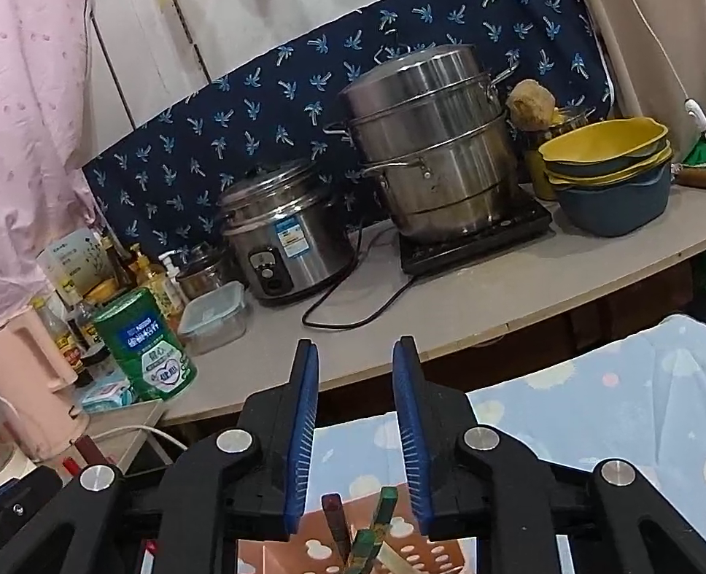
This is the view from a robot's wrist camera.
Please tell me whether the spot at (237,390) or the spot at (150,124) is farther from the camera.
spot at (150,124)
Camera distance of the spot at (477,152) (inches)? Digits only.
28.2
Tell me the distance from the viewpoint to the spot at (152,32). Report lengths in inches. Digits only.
42.2
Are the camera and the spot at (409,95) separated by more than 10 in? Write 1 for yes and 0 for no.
1
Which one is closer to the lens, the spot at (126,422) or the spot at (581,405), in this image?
spot at (581,405)
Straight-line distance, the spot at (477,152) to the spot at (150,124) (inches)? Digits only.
34.3
